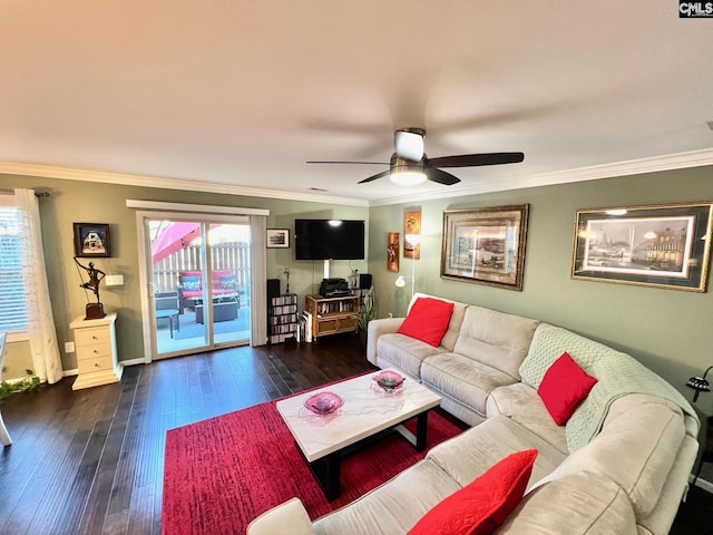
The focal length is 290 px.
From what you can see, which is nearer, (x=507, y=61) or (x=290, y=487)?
(x=507, y=61)

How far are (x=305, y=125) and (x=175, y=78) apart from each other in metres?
0.72

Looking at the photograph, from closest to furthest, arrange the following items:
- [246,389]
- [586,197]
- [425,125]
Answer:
1. [425,125]
2. [586,197]
3. [246,389]

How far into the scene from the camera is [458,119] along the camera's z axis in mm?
1708

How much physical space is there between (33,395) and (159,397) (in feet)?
4.26

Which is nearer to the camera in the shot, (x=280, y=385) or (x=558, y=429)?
(x=558, y=429)

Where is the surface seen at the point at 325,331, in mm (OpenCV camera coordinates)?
(-510, 1067, 4750)

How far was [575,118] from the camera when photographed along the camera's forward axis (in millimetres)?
1647

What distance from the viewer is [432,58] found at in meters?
1.14

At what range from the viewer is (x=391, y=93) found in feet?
4.62

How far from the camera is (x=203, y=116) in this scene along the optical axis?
5.65 ft

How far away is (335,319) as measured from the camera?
4801mm

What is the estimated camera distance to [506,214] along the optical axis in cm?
328

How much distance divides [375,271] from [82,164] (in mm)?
4172

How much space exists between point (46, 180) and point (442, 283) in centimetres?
491

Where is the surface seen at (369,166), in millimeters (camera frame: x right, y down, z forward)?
(126, -995, 2814)

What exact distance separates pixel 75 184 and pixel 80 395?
233 cm

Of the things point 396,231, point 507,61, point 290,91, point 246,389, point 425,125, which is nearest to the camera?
point 507,61

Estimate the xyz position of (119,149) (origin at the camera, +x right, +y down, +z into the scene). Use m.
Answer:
(-2.00, -1.00, 2.41)

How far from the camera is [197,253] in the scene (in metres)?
4.10

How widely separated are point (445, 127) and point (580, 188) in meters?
1.80

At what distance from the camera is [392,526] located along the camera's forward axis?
1265 millimetres

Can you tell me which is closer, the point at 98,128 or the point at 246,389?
the point at 98,128
